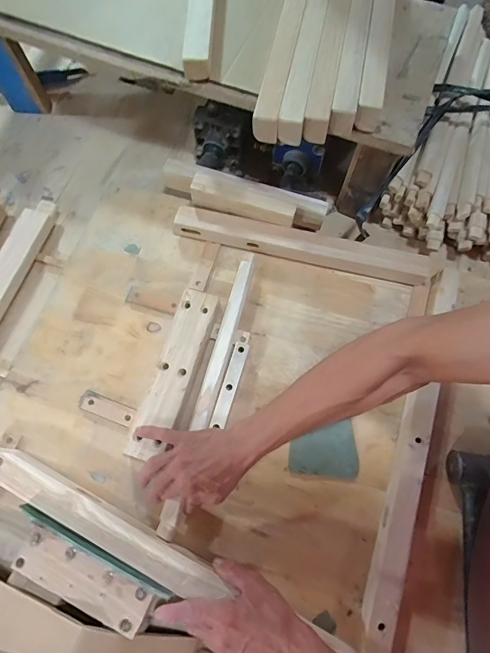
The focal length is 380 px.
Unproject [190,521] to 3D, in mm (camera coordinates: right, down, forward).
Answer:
(-74, 268, 538)

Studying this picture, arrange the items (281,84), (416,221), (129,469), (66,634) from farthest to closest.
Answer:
(416,221) → (129,469) → (281,84) → (66,634)

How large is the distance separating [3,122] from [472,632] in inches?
45.94

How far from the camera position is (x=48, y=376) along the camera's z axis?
59.9 centimetres

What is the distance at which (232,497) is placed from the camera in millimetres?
549

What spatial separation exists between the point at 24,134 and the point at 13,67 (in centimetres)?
12.2

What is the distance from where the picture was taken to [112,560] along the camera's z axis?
0.482m

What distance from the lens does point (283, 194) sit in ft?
2.074

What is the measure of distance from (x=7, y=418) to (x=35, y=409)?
0.040 m

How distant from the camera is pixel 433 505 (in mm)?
542

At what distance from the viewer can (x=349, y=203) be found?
2.294 ft

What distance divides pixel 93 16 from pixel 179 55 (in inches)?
9.34

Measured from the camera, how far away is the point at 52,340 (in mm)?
617

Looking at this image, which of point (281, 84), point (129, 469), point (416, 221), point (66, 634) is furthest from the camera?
point (416, 221)

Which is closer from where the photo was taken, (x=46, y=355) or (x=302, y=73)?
(x=302, y=73)

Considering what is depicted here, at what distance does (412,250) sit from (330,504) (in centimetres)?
46.8

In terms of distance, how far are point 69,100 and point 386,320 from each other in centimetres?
79.4

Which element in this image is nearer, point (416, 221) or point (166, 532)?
point (166, 532)

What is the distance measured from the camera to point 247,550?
1.732 ft

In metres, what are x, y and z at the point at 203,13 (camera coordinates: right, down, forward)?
(-0.064, -0.478, 0.570)

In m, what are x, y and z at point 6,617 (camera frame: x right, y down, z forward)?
(-0.270, 0.330, 0.450)

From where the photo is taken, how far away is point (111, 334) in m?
0.625

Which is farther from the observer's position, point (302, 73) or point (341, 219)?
point (341, 219)
